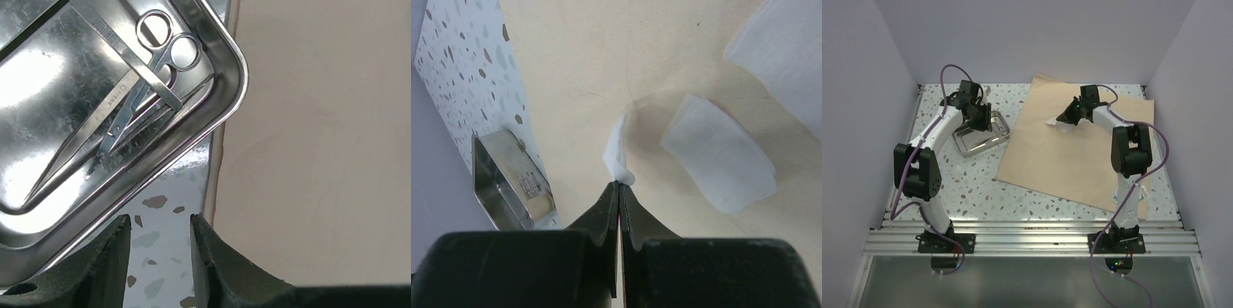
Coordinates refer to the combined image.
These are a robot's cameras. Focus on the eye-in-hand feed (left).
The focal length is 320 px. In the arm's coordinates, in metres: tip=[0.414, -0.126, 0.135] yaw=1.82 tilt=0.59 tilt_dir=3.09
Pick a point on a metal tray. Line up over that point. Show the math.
Metal tray: pixel (239, 79)
Going straight down, the gripper lands at: (136, 155)
Error right in the image ~ 0.066 m
Error up in the image ~ 0.061 m
Image right, in the arm's axes = (cos(yaw), sin(yaw)) = (cos(1.82), sin(1.82)) = (-0.247, 0.969)
Image up, in the arm's axes = (-sin(yaw), cos(yaw)) = (-0.969, -0.247)
Move = error right * image right + error up * image up = 0.066 * (-0.247, 0.969) + 0.061 * (-0.969, -0.247) = (-0.075, 0.049) m
Target = tip + move = (0.414, -0.126) + (-0.075, 0.049) = (0.339, -0.077) m
Distance to move = sqrt((-0.075)**2 + 0.049**2) = 0.090 m
Lined up before moving (within 0.02 m)? 0.090 >= 0.02, so no
